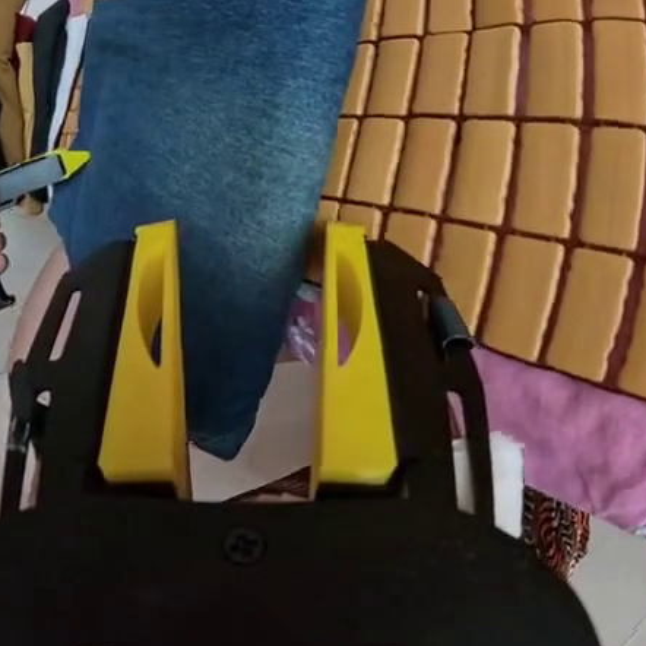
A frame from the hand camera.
(1) Can you see whether the surface at column 471, row 43 or the surface at column 339, row 537 is farther from the camera?
1. the surface at column 471, row 43 2. the surface at column 339, row 537
Solution: 1
(2) Compare the depth of the surface at column 595, row 274 and the surface at column 79, row 376; which is closer to the camera?
1. the surface at column 595, row 274 2. the surface at column 79, row 376
Solution: 2
(3) From where this photo was taken, how far away is the surface at column 510, row 306?
1. 23.5 cm 2. 41.7 cm 3. 73.9 cm 4. 13.3 cm
Solution: 4
(4) camera to the surface at column 38, row 91 distance pls
1. 64.0 cm 2. 44.3 cm
Solution: 2
(5) What distance is the surface at column 534, row 450 from the camera at?
1. 7.1 cm 2. 14.4 cm 3. 10.1 cm
Solution: 2
(6) I want to know how far the surface at column 534, row 450 is from the surface at column 339, row 537.
1. 26.7 cm 2. 17.8 cm 3. 11.9 cm
Solution: 3
